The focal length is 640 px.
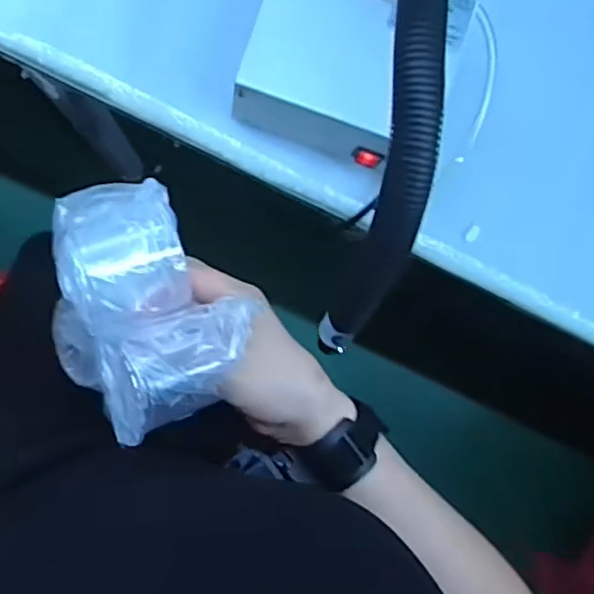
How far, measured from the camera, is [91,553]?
31.3cm

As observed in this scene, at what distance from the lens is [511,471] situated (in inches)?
50.86

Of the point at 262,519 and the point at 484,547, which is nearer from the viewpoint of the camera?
the point at 262,519

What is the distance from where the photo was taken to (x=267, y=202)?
1.28 meters

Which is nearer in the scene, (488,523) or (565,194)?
(565,194)

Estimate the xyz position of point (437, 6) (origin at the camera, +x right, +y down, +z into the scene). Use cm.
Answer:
(7.7, -16.1, 35.4)

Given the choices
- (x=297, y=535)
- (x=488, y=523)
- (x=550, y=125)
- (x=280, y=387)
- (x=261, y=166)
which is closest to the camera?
(x=297, y=535)

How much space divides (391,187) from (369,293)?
8.4 cm

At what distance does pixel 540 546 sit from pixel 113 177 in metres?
1.13

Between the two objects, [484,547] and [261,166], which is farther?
[261,166]

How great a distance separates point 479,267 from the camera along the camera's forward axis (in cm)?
60.0

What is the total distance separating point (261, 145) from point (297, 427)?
29.4 centimetres

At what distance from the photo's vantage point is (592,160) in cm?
64.8

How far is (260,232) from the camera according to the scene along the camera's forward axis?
1.31 m

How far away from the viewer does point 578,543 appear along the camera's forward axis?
3.970 ft

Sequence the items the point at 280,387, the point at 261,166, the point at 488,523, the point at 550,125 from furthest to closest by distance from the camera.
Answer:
the point at 488,523
the point at 550,125
the point at 261,166
the point at 280,387

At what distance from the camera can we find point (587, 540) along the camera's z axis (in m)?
1.19

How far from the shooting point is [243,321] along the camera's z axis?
1.109 feet

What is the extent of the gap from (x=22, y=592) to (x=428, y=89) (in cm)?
32.1

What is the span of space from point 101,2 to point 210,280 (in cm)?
35.6

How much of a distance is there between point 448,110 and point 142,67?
285 millimetres

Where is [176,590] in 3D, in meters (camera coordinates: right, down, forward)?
(-0.058, 0.141, 0.314)

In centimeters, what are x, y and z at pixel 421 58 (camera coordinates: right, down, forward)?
(6.6, -12.7, 34.3)
